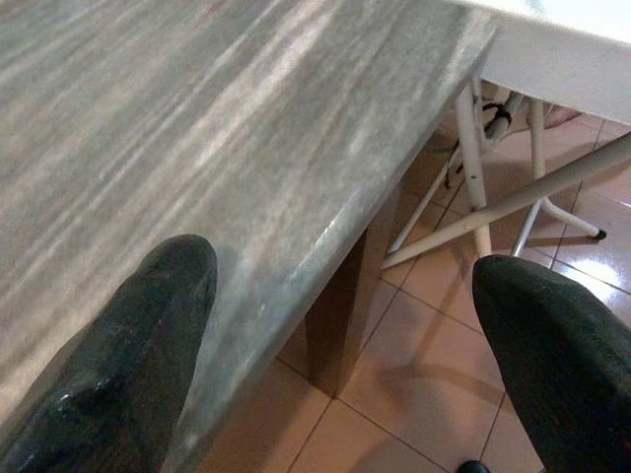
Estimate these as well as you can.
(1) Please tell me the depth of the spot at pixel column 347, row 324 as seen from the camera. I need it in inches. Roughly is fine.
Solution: 18 inches
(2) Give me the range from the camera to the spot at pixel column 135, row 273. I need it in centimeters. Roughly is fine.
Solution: 8 centimeters
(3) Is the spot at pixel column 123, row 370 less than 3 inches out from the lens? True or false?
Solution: true
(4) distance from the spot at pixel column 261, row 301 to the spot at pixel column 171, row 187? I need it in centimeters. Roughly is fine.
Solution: 5 centimeters
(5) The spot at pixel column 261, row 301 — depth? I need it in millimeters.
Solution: 105 millimeters
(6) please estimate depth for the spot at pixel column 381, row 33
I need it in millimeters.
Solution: 182 millimeters
